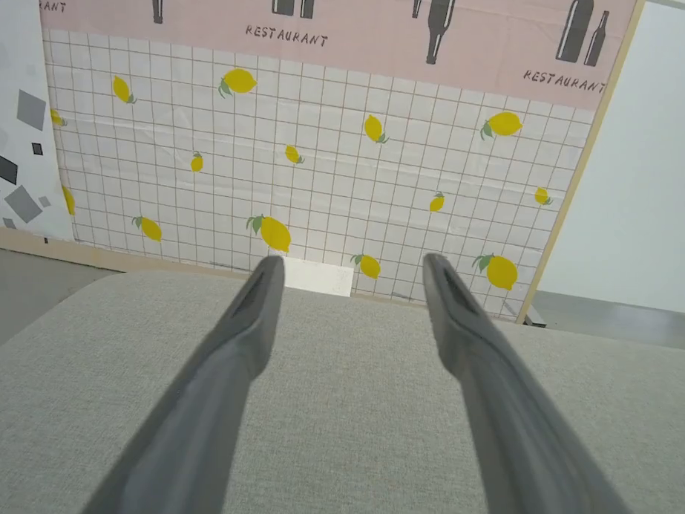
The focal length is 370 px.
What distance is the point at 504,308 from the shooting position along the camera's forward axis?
97.5 centimetres

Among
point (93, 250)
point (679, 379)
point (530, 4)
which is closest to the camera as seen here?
point (679, 379)

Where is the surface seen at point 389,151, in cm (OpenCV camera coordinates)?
(10.9, -24.5, 82.9)

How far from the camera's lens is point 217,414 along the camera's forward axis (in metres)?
0.07

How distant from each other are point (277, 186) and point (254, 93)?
0.22 meters

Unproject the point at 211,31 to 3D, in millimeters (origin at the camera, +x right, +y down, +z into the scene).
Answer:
(-281, -486, 746)

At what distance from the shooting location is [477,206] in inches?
34.05

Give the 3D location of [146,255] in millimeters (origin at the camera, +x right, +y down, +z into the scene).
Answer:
(-559, -4, 1023)

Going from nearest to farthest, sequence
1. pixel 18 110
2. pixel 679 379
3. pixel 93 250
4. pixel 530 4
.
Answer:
pixel 679 379, pixel 530 4, pixel 18 110, pixel 93 250

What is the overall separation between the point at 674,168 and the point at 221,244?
4.131 feet

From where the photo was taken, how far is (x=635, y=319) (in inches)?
45.71

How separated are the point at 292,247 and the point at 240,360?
2.920 feet

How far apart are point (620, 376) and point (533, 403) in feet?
1.34

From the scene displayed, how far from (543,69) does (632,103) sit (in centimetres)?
37.3

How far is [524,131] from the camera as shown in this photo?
785 millimetres

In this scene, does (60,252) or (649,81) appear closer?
(649,81)

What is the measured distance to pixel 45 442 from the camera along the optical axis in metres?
0.24

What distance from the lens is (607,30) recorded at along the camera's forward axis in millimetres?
692

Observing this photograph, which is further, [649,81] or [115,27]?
[649,81]

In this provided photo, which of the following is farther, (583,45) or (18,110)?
(18,110)

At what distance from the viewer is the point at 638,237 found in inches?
41.16

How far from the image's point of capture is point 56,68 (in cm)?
80.6

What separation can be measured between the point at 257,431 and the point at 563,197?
85.6cm
